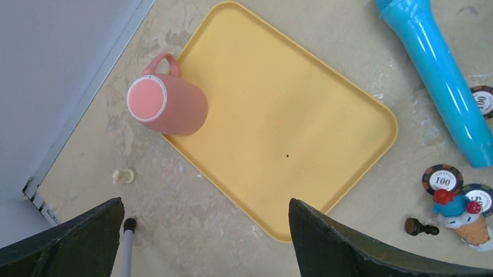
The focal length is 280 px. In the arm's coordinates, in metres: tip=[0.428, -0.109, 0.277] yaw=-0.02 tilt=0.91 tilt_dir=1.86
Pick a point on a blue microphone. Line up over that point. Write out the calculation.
Blue microphone: pixel (442, 85)
Going straight down, the gripper lands at: (280, 179)
Offset right in the picture ≈ 0.178 m
Offset up in the picture ≈ 0.110 m
Picture right, in the arm's axes = (cos(yaw), sin(yaw)) = (cos(-0.02), sin(-0.02)) = (1.000, -0.020)
Picture up, in the arm's axes = (-sin(yaw), cos(yaw)) = (0.020, 1.000)
Move = offset right × picture right + offset up × picture up = 0.178 × (1.000, -0.020) + 0.110 × (0.020, 1.000) = (0.180, 0.106) m
Target = tip + move = (0.428, -0.109) + (0.180, 0.106) = (0.608, -0.003) m
Length of the move = √(0.180² + 0.106²) = 0.209 m
Already lined up (within 0.02 m)? 0.209 ≥ 0.02, so no
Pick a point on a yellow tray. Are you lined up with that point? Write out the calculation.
Yellow tray: pixel (305, 111)
Going straight down, the gripper lands at: (280, 179)
Offset right in the picture ≈ 0.032 m
Offset up in the picture ≈ 0.093 m
Picture right, in the arm's axes = (cos(yaw), sin(yaw)) = (cos(-0.02), sin(-0.02)) = (1.000, -0.020)
Picture up, in the arm's axes = (-sin(yaw), cos(yaw)) = (0.020, 1.000)
Move = offset right × picture right + offset up × picture up = 0.032 × (1.000, -0.020) + 0.093 × (0.020, 1.000) = (0.034, 0.092) m
Target = tip + move = (0.428, -0.109) + (0.034, 0.092) = (0.462, -0.017) m
Length of the move = √(0.034² + 0.092²) = 0.098 m
Lined up (within 0.02 m)? 0.098 ≥ 0.02, so no
